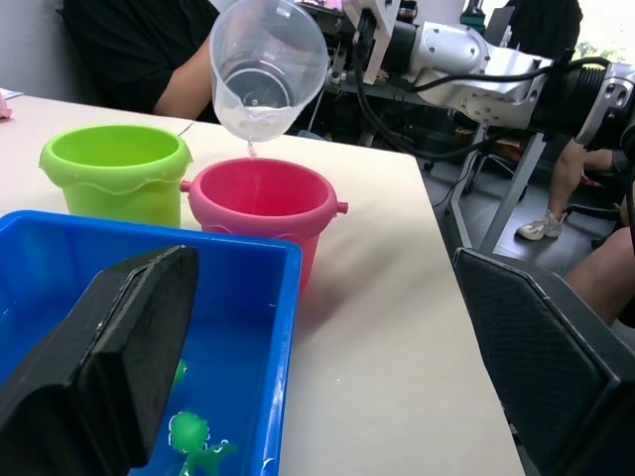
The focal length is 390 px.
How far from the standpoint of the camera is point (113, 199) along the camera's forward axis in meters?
0.319

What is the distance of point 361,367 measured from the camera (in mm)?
290

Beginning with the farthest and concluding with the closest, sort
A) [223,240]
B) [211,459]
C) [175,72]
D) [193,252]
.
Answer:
[175,72]
[223,240]
[211,459]
[193,252]

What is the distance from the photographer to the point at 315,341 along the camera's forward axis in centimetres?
30.6

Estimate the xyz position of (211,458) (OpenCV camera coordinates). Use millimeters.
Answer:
(-54, 116, 201)

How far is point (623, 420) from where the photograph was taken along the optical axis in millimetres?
56

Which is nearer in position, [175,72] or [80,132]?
[80,132]

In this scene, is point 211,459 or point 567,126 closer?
point 211,459

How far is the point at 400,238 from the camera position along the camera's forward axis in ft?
1.476

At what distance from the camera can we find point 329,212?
0.995 feet

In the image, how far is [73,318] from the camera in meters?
0.061

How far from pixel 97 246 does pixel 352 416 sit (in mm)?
212

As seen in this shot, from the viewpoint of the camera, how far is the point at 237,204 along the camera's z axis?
1.175 feet

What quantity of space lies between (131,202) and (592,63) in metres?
0.406

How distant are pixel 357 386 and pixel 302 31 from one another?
28.2 cm

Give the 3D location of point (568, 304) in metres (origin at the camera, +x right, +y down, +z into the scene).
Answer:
(0.044, 0.012, 0.066)

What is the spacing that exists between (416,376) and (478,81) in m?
0.258
